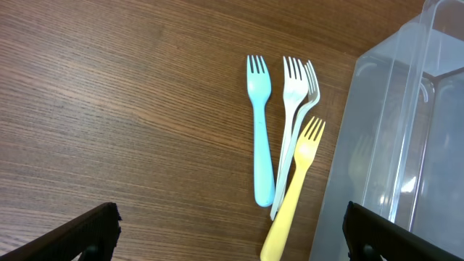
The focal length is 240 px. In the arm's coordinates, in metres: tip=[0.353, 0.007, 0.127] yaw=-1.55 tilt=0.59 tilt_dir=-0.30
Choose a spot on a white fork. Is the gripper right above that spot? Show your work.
White fork: at (309, 73)
Where the gripper would land: (201, 179)
Error right in the picture: about 0.112 m
Error up in the picture: about 0.112 m
Picture right, in the arm's axes = (cos(yaw), sin(yaw)) = (cos(-1.55), sin(-1.55)) = (0.021, -1.000)
Picture up, in the arm's axes = (-sin(yaw), cos(yaw)) = (1.000, 0.021)
Move = error right * picture right + error up * picture up = 0.112 * (0.021, -1.000) + 0.112 * (1.000, 0.021) = (0.114, -0.110) m
Goal = tip + move = (0.353, 0.007) + (0.114, -0.110) = (0.467, -0.103) m
Length of the move = sqrt(0.114^2 + (-0.110)^2) = 0.158 m
Lined up (within 0.02 m)? 0.158 >= 0.02, so no
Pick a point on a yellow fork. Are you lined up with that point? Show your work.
Yellow fork: at (309, 136)
Where the gripper would land: (201, 179)
Error right in the picture: about 0.116 m
Error up in the picture: about 0.044 m
Picture right, in the arm's axes = (cos(yaw), sin(yaw)) = (cos(-1.55), sin(-1.55)) = (0.021, -1.000)
Picture up, in the arm's axes = (-sin(yaw), cos(yaw)) = (1.000, 0.021)
Move = error right * picture right + error up * picture up = 0.116 * (0.021, -1.000) + 0.044 * (1.000, 0.021) = (0.046, -0.115) m
Goal = tip + move = (0.353, 0.007) + (0.046, -0.115) = (0.399, -0.108) m
Length of the move = sqrt(0.046^2 + (-0.115)^2) = 0.124 m
Lined up (within 0.02 m)? 0.124 >= 0.02, so no
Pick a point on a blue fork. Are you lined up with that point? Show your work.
Blue fork: at (258, 79)
Where the gripper would land: (201, 179)
Error right in the picture: about 0.055 m
Error up in the picture: about 0.101 m
Picture right, in the arm's axes = (cos(yaw), sin(yaw)) = (cos(-1.55), sin(-1.55)) = (0.021, -1.000)
Picture up, in the arm's axes = (-sin(yaw), cos(yaw)) = (1.000, 0.021)
Move = error right * picture right + error up * picture up = 0.055 * (0.021, -1.000) + 0.101 * (1.000, 0.021) = (0.102, -0.053) m
Goal = tip + move = (0.353, 0.007) + (0.102, -0.053) = (0.455, -0.046) m
Length of the move = sqrt(0.102^2 + (-0.053)^2) = 0.115 m
Lined up (within 0.02 m)? 0.115 >= 0.02, so no
